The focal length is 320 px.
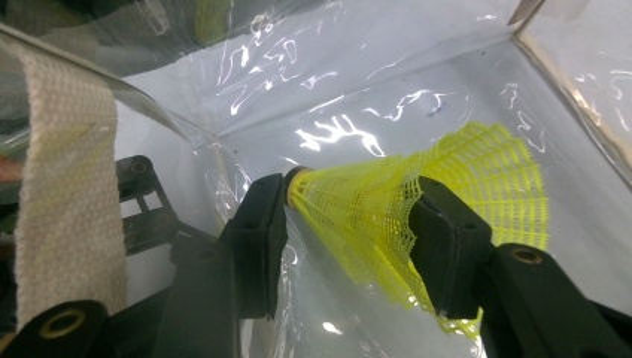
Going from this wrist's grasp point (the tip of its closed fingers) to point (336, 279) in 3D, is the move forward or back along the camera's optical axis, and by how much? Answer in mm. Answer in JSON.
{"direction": "forward", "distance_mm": 79}

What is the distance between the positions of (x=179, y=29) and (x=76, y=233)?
0.815ft

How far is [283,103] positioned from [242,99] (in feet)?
0.10

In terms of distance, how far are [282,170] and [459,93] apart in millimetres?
136

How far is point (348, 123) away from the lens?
22.7cm

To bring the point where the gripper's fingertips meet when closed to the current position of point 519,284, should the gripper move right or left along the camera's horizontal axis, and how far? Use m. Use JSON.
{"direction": "right", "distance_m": 0.029}

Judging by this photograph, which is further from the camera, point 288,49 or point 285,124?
point 288,49

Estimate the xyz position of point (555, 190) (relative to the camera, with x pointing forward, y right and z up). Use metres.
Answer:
(0.199, 0.149, -0.007)

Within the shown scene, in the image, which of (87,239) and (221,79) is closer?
(87,239)

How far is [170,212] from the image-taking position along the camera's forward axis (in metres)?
0.13

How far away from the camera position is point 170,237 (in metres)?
0.12

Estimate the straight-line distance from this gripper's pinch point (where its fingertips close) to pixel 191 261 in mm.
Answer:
58

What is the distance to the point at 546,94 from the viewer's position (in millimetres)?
220

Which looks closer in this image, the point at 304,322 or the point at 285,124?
the point at 304,322

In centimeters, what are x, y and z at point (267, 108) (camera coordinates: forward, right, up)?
(23.6, -3.5, 5.2)

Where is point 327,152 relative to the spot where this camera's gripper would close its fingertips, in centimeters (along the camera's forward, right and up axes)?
(10.8, -0.1, 2.6)

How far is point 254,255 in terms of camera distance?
73mm

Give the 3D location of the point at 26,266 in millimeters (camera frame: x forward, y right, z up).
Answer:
(62, -56, -17)

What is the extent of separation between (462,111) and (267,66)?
14.7 cm

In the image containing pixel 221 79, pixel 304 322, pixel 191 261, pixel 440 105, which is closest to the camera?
pixel 191 261

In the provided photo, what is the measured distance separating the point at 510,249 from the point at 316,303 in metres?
0.14

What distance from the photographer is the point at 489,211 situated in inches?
4.76

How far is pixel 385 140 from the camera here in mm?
220

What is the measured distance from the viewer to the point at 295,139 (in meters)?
0.23

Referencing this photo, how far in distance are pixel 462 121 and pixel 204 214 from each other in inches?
7.26

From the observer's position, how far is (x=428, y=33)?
247 millimetres

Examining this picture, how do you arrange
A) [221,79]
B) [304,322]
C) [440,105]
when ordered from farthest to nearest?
1. [221,79]
2. [440,105]
3. [304,322]
